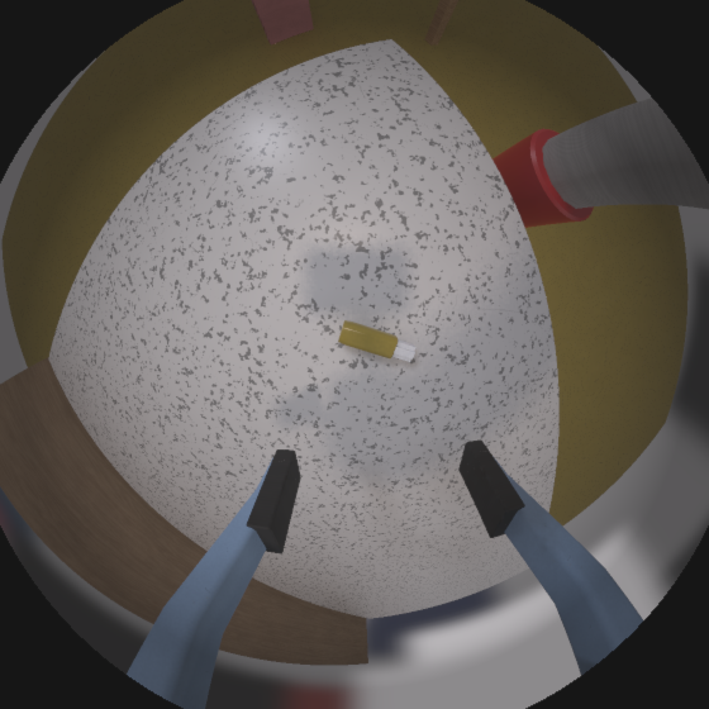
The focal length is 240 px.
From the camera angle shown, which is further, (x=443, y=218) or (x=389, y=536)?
(x=389, y=536)

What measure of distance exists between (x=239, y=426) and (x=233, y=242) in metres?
0.16

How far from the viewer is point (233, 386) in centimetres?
19.0

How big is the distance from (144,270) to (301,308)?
0.16 metres

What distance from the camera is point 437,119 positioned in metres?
0.12

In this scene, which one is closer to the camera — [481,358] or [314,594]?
[481,358]

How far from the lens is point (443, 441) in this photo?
0.699ft

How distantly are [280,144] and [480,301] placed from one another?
0.19 meters

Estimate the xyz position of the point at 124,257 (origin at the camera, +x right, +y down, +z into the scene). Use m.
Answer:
(-0.218, -0.092, 0.146)

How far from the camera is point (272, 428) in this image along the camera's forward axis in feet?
0.67

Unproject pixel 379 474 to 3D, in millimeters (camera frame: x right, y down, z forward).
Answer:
(25, 120, 225)

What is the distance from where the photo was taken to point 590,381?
1266 mm

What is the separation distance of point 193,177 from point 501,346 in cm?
29.3

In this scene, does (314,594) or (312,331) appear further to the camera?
(314,594)

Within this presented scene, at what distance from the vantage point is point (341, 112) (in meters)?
0.12

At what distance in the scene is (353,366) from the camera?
0.608ft

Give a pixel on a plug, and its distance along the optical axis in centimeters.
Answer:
[375, 341], 16.5 centimeters

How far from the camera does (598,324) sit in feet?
3.65
